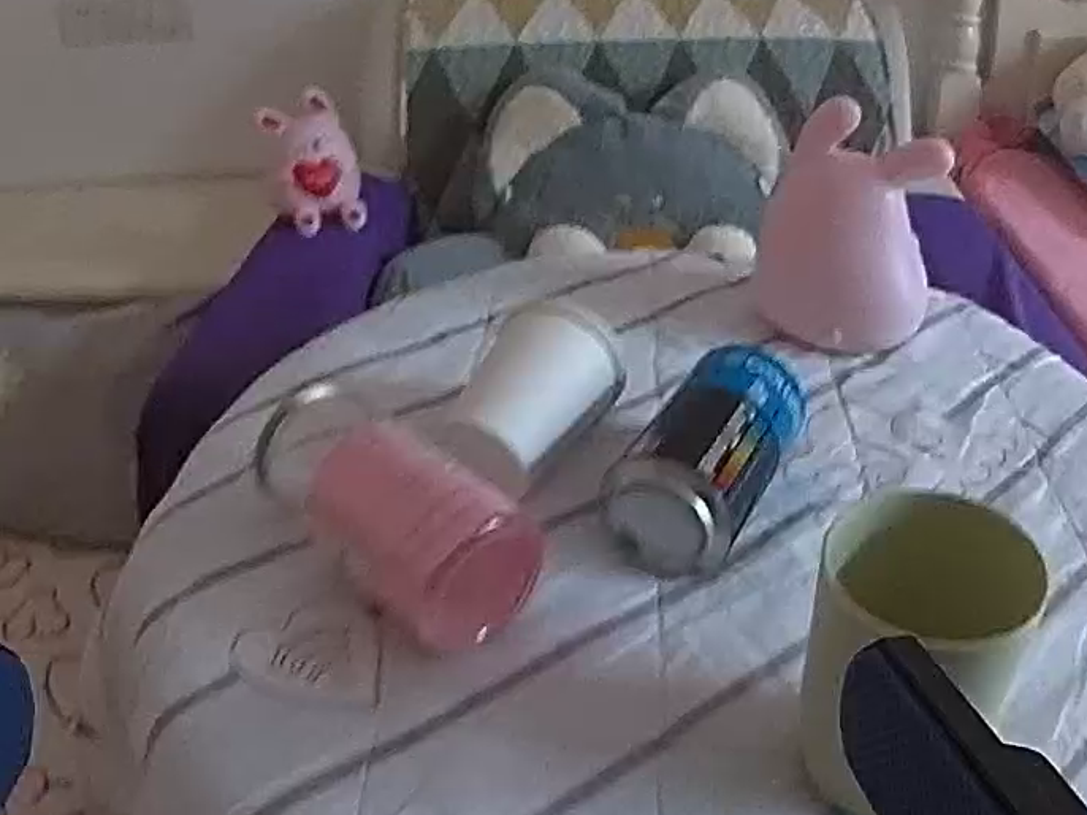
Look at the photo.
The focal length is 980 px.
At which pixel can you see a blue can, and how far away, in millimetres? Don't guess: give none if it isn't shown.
(705,468), 400 millimetres
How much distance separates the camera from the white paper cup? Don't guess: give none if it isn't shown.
Roughly 476 millimetres.
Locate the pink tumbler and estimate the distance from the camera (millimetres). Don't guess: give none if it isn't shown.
(412,531), 379 millimetres
